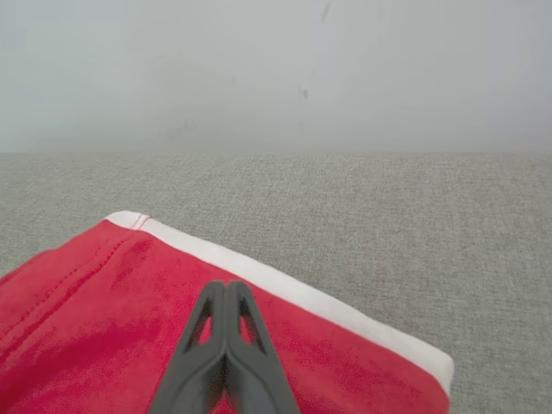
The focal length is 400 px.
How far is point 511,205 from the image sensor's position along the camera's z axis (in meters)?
0.213

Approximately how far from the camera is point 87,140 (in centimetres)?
64.6

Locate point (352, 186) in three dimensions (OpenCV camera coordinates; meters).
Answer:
(0.044, -0.011, 0.238)

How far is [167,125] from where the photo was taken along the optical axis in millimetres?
589

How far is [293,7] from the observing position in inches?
17.26

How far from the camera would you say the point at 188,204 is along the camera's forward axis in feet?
0.780

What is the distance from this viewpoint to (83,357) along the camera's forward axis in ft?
0.488

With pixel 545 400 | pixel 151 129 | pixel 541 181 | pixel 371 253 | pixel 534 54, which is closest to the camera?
pixel 545 400

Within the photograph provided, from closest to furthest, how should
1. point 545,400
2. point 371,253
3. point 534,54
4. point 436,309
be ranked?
point 545,400 → point 436,309 → point 371,253 → point 534,54

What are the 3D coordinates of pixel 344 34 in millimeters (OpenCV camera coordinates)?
(72, -187, 450)

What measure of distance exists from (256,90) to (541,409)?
45.7cm

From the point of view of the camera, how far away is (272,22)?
45.4cm

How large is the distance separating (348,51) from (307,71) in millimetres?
53

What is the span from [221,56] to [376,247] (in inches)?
14.87

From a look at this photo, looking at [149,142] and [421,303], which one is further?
[149,142]

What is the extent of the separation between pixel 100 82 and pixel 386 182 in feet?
1.560

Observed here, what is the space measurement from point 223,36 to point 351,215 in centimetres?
34.6

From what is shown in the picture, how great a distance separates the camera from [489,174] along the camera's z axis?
237mm

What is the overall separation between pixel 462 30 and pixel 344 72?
123mm

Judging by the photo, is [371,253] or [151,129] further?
[151,129]

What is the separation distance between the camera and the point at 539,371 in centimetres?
14.6

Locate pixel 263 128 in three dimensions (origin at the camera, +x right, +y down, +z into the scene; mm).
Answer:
(-19, -109, 563)
